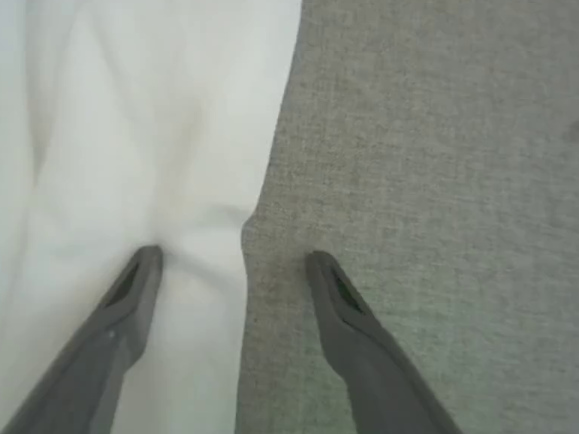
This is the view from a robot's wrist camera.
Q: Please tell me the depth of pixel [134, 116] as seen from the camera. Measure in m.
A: 0.100
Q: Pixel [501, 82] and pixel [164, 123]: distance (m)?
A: 0.104
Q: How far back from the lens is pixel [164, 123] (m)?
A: 0.102
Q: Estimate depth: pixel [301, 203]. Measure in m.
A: 0.112
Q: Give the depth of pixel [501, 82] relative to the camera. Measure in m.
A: 0.126
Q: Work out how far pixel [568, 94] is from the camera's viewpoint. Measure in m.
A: 0.131
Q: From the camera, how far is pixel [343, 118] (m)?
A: 0.117
